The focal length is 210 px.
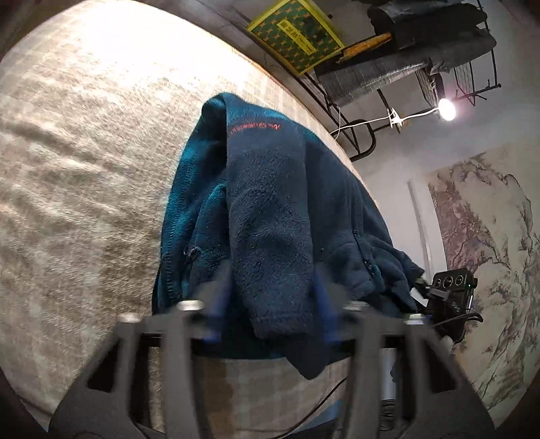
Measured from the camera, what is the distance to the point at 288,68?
768 mm

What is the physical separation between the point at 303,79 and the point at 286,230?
3.165 feet

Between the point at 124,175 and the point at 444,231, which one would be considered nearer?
the point at 124,175

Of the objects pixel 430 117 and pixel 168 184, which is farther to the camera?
pixel 430 117

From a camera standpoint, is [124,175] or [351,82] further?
[351,82]

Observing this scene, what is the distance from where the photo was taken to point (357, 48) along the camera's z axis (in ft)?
2.08

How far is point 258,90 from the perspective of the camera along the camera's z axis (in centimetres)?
30.5

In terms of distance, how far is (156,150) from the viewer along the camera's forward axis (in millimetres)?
158

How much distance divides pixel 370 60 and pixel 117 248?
975mm

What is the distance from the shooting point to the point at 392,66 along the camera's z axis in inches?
21.66

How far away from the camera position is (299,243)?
11.2cm

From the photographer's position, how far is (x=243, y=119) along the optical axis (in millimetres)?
146

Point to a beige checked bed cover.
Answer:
(84,152)

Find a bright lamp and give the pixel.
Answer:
[446, 109]

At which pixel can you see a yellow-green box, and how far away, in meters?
[297, 36], 0.614 meters

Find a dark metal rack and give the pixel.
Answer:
[353, 141]

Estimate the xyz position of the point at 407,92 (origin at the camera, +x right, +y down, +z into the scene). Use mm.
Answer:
(1018, -902, 1091)

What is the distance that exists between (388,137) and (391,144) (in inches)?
3.60

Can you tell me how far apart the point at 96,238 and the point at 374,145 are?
1401 millimetres

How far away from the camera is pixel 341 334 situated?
2.58 inches

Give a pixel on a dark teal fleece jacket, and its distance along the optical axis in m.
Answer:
[270,188], 0.118 m

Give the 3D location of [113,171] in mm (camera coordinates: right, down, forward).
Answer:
(-125, -33, 126)
